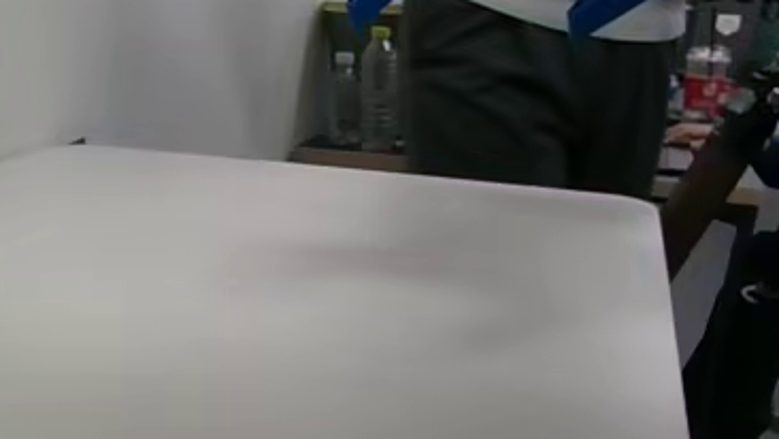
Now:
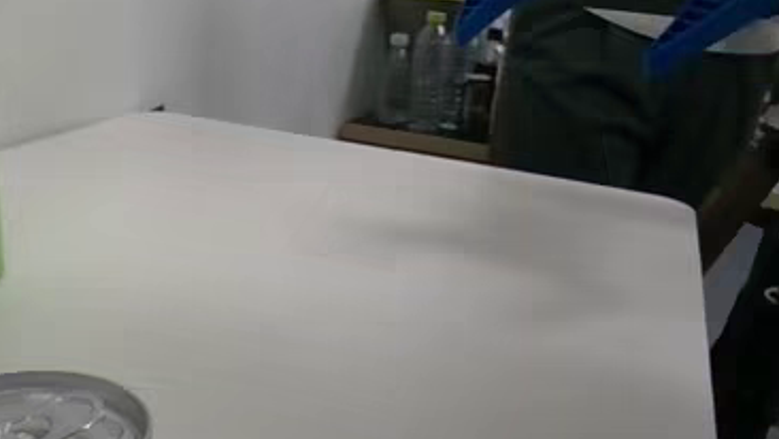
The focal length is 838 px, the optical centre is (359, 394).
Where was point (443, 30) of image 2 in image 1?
[388, 45]
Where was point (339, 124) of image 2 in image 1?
[287, 151]
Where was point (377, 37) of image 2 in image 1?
[322, 57]
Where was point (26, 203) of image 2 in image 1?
out of view
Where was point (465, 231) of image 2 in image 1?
[400, 246]
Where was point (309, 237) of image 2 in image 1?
[221, 265]
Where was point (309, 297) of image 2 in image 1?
[211, 332]
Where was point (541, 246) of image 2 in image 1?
[485, 256]
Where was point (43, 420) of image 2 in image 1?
out of view
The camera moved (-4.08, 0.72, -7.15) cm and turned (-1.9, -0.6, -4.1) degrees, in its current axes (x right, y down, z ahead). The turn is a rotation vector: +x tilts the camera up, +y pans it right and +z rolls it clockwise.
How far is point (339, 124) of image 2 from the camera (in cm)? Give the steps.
In image 1: (287, 151)
Lens distortion: small
Corrected for the turn = (287, 151) rotated by (1.9, 0.6, 4.1) degrees = (314, 117)
Parallax in x = 314 - 339 = -25 px
Pixels from centre = 314 - 359 = -45 px
Depth = (focal length × move right - pixels from centre × move ahead) / parallax = (838 × (-4.08) - (-45) × (-7.15)) / (-25) = (-3419.04 - 321.75) / (-25) = -3740.79 / (-25) = 149.6 cm
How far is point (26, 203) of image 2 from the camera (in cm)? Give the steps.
In image 1: out of view, so can't triangulate
Estimated depth ≈ 61.5 cm
